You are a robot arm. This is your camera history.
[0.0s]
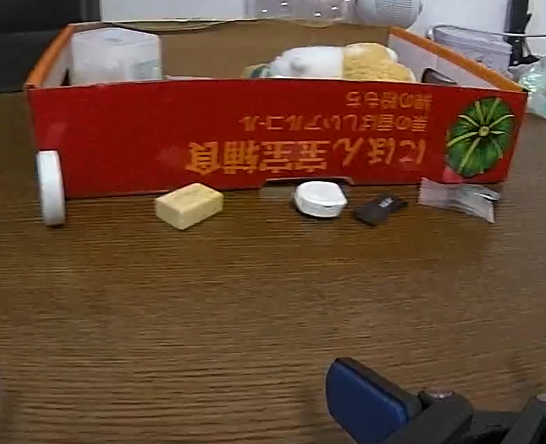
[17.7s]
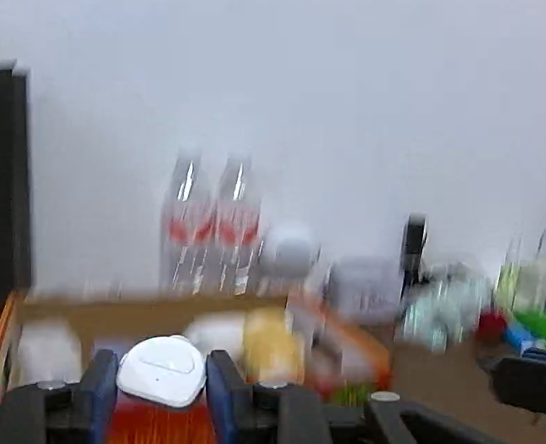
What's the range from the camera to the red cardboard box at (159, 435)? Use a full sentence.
From the lens, the red cardboard box at (159, 435) is about 34.7 cm away.
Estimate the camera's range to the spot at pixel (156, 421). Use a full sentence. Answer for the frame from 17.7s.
The distance between the lens and the spot at pixel (156, 421) is 34.3 cm.
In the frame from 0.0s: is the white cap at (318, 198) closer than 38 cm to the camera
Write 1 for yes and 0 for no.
1
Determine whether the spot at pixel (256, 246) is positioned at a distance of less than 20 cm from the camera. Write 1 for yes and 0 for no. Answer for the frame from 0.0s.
0
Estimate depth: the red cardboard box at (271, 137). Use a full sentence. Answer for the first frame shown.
In camera coordinates, the red cardboard box at (271, 137) has a depth of 29.3 cm.
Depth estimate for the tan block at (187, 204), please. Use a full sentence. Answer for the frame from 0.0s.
The scene depth at the tan block at (187, 204) is 26.8 cm.
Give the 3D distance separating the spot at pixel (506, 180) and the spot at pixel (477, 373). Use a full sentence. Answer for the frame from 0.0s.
The spot at pixel (506, 180) and the spot at pixel (477, 373) sit about 21.6 cm from each other.
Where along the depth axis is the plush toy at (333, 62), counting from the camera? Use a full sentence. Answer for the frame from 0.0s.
The camera sees the plush toy at (333, 62) at a depth of 43.9 cm.
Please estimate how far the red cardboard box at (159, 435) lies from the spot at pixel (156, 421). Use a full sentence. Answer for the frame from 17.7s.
As the crow flies, the red cardboard box at (159, 435) to the spot at pixel (156, 421) is 1.3 cm.
